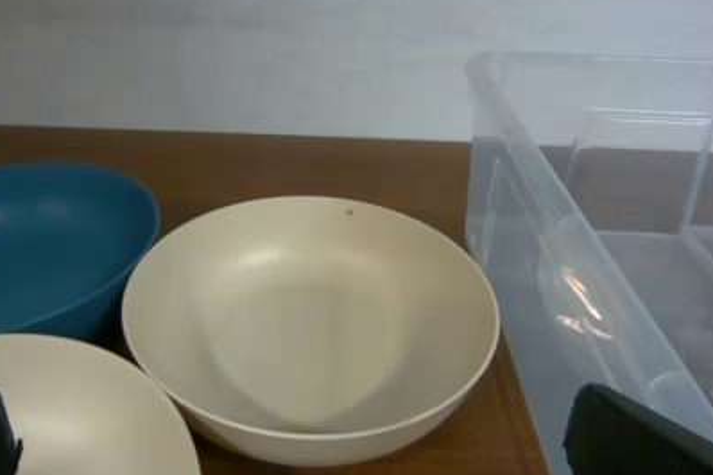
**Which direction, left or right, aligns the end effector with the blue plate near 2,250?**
Left.

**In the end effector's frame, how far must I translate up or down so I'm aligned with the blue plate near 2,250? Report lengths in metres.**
Down: 0.139 m.

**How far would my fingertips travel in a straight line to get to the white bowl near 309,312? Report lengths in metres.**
0.277 m.

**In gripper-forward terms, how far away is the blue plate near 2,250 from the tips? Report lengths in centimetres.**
30.0 cm.

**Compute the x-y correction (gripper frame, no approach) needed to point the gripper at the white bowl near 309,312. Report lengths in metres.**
Right: 0.007 m, then down: 0.147 m.

